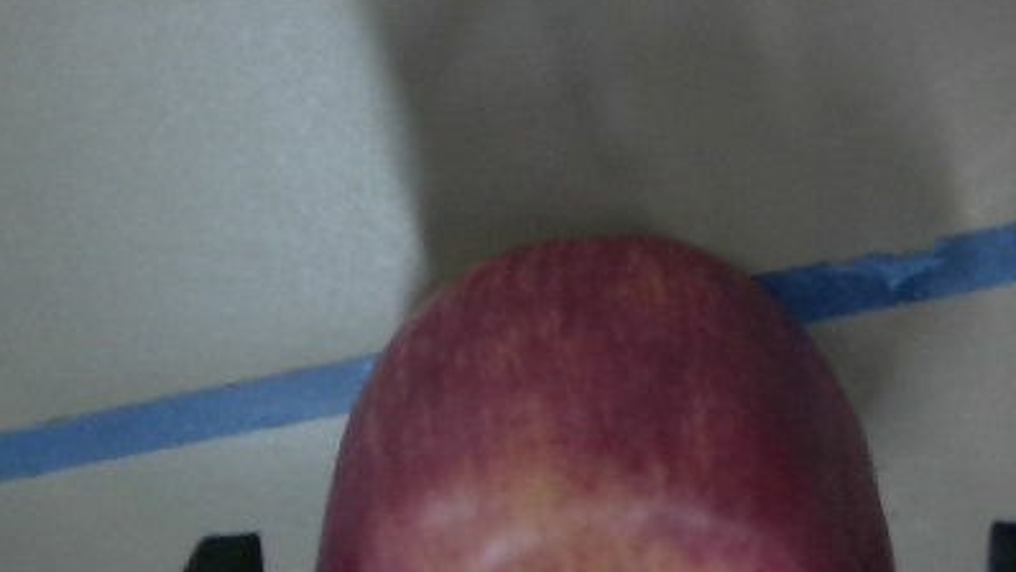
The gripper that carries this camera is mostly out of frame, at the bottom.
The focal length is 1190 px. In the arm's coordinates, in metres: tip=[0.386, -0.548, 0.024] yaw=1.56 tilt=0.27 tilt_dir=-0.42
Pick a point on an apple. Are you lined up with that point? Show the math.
Apple: pixel (603, 524)
Where the gripper would land: (625, 428)
Error right in the picture: about 0.000 m
Error up in the picture: about 0.030 m (as if seen from straight overhead; perspective puts the point's pixel below the landing spot)
Picture right, in the arm's axes = (cos(yaw), sin(yaw)) = (cos(1.56), sin(1.56)) = (0.011, 1.000)
Picture up, in the arm's axes = (-sin(yaw), cos(yaw)) = (-1.000, 0.011)
Move = error right * picture right + error up * picture up = 0.000 * (0.011, 1.000) + 0.030 * (-1.000, 0.011) = (-0.030, 0.000) m
Goal = tip + move = (0.386, -0.548) + (-0.030, 0.000) = (0.356, -0.548) m
Length of the move = sqrt((-0.030)^2 + 0.000^2) = 0.030 m
Lined up (within 0.02 m)? 0.030 >= 0.02, so no
